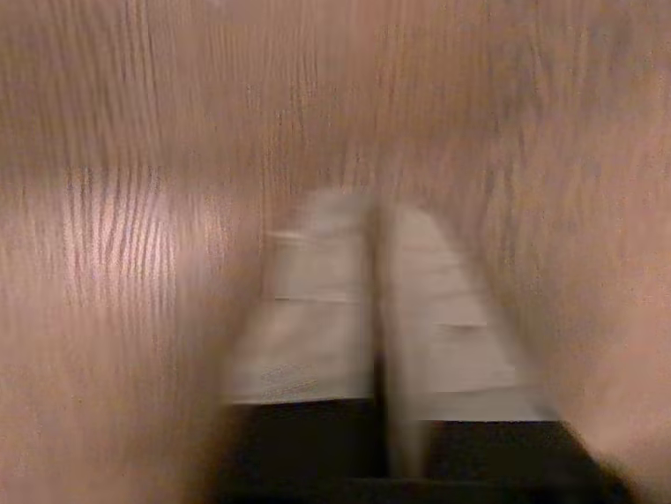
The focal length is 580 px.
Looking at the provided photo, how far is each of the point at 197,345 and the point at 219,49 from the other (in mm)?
261

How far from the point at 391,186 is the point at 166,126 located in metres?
0.21

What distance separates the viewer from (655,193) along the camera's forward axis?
62.4 cm

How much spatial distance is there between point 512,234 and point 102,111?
0.41m

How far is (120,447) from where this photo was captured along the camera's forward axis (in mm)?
534

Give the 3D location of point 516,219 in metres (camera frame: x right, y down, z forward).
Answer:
(0.183, -0.034, 0.587)

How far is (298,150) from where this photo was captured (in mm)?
453

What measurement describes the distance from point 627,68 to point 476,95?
160 mm

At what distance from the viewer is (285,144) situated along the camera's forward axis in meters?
0.44

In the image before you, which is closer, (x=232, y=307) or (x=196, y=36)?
(x=196, y=36)

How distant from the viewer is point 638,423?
82.9cm

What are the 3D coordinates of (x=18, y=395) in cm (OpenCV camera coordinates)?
(-26.3, 11.9, 46.8)

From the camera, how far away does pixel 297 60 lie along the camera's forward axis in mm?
411

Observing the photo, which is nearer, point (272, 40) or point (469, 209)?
point (272, 40)

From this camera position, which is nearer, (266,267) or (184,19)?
(184,19)

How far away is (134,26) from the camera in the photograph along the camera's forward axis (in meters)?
0.35

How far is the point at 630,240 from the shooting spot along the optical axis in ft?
2.11

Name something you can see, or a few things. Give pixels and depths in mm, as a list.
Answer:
- brown wood-grain floor (17, 265): 408 mm
